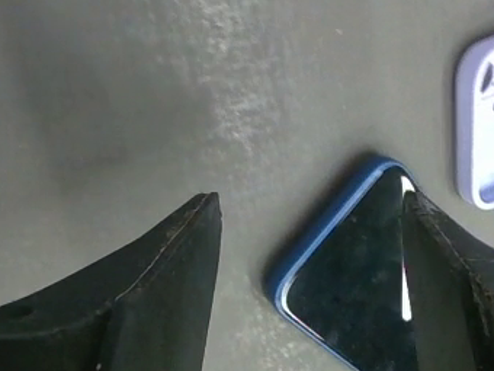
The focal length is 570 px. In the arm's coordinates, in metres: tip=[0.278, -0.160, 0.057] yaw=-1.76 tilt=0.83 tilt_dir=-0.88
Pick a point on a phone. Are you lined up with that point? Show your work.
Phone: pixel (355, 297)
Going straight down, the gripper lands at: (232, 164)
Error right in the image ≈ 0.048 m
Error up in the image ≈ -0.062 m
Image right, in the arm's axes = (cos(yaw), sin(yaw)) = (cos(-1.76), sin(-1.76)) = (-0.188, -0.982)
Image up, in the arm's axes = (-sin(yaw), cos(yaw)) = (0.982, -0.188)
Move = error right × image right + error up × image up = 0.048 × (-0.188, -0.982) + (-0.062) × (0.982, -0.188) = (-0.070, -0.035) m
Target = tip + move = (0.278, -0.160) + (-0.070, -0.035) = (0.208, -0.195) m
Distance to move = √((-0.070)² + (-0.035)²) = 0.078 m
Lined up (within 0.02 m)? 0.078 ≥ 0.02, so no
